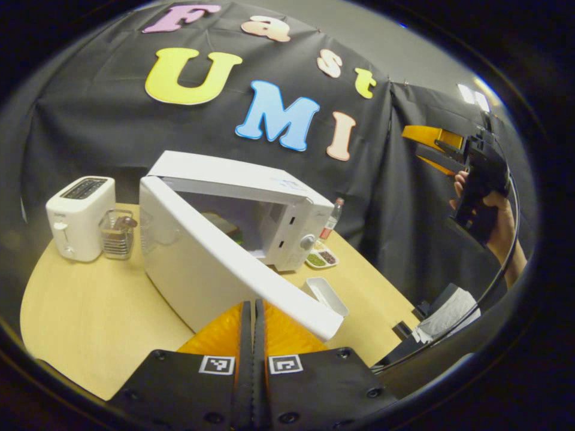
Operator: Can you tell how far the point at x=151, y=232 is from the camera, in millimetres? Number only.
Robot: 248
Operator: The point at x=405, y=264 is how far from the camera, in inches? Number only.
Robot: 44.7
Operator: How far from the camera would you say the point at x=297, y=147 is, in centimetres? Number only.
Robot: 84.8
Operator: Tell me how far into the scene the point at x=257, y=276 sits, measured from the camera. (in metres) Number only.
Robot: 0.153
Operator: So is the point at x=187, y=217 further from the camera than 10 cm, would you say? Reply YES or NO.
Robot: YES
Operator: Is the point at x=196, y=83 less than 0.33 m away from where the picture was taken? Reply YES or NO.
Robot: NO
